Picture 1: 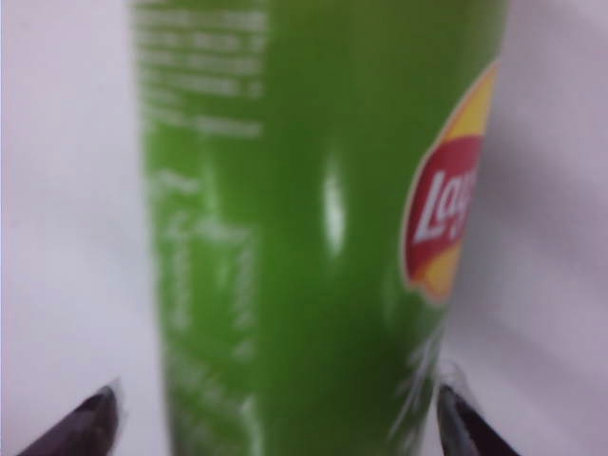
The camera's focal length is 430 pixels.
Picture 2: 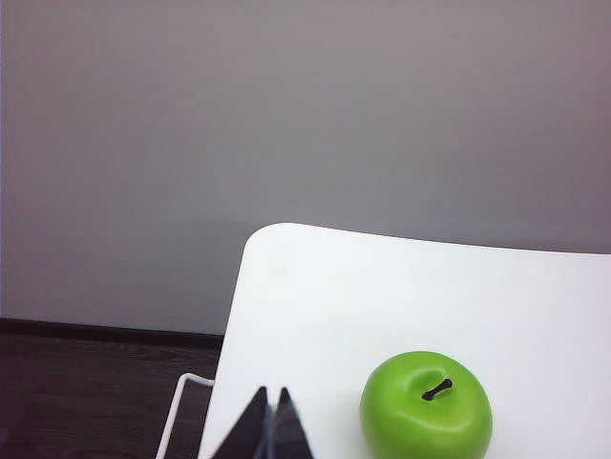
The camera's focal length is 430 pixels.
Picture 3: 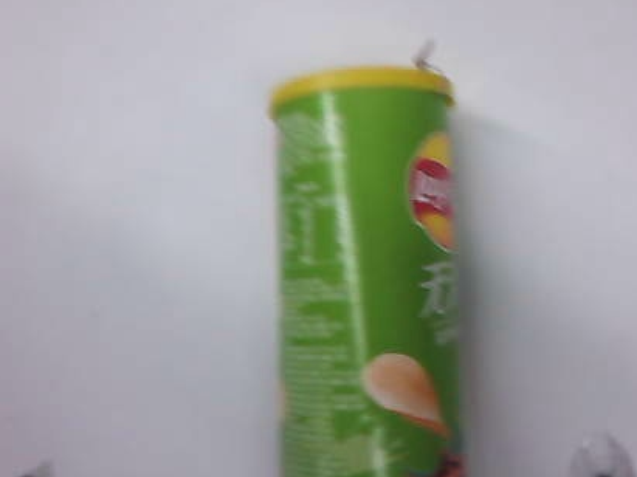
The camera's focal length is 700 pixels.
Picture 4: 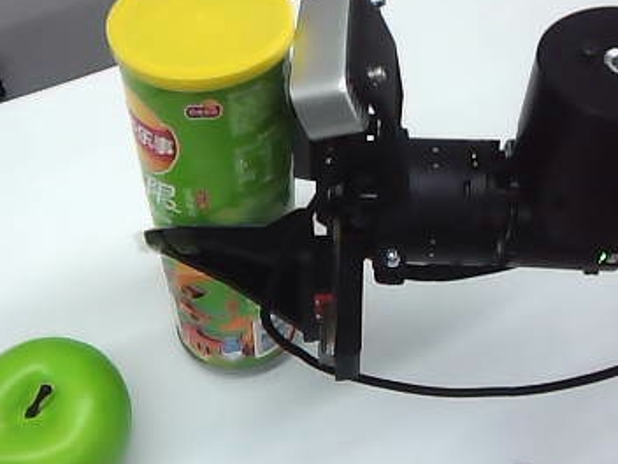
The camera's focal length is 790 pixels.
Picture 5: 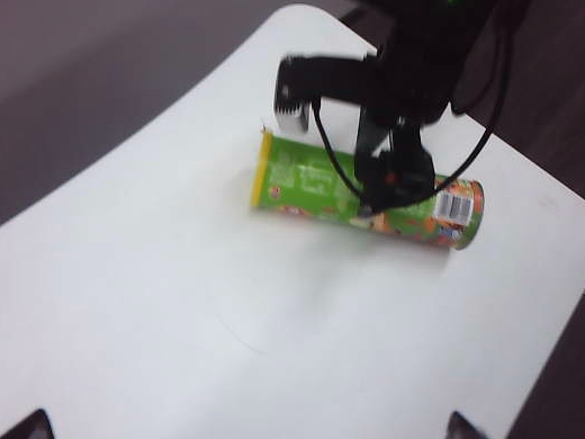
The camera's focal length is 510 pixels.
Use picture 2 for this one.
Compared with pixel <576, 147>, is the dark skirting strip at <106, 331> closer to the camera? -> Nope
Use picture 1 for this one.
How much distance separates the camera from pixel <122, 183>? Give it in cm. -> 15.0 centimetres
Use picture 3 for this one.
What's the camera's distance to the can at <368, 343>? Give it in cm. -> 23.0 centimetres
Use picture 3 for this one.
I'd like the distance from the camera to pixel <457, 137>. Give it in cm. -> 30.2 centimetres
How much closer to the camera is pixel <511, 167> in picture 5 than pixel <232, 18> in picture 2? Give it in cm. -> 8.9 centimetres
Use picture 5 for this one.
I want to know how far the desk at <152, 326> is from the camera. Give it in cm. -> 42.7 centimetres
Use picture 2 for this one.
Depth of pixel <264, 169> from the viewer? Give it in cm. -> 83.0 centimetres
